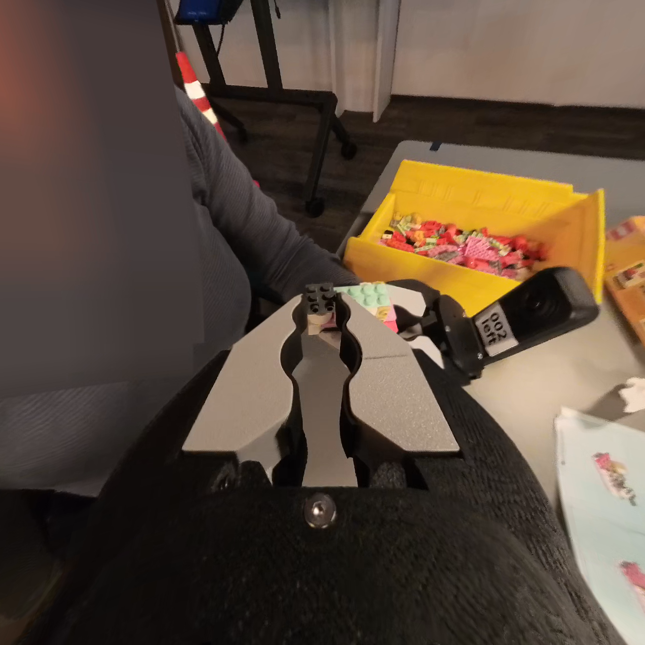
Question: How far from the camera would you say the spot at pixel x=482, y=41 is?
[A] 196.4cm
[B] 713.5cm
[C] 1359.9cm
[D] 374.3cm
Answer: A

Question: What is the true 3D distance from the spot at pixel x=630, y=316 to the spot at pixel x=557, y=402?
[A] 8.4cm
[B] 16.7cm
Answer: B

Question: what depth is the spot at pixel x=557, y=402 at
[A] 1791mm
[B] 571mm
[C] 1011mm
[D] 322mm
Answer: D

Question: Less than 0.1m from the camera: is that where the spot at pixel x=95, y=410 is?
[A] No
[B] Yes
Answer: A

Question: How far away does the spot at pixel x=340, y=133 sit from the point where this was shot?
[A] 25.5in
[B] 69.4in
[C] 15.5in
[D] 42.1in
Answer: B

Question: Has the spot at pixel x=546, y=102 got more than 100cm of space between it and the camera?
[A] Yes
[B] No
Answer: A

